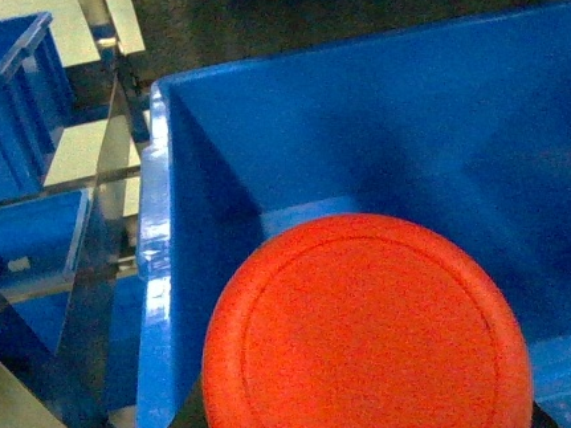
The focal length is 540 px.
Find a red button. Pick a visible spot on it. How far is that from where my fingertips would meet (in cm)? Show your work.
Where the fingertips would meet: pixel (339, 314), depth ≈ 10.0 cm
Red button: pixel (367, 361), depth ≈ 6.5 cm
Forward = object depth − fingertip depth = 6.5 − 10.0 = -3.5 cm
Right of the fingertips ≈ 0.0 cm
Down from the fingertips ≈ -0.2 cm
Distance = √(forward² + right² + down²) = √((-3.5)² + 0.0² + (-0.2)²) = 3.5 cm
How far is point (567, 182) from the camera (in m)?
0.541
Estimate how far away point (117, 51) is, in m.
0.938
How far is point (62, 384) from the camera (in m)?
0.345
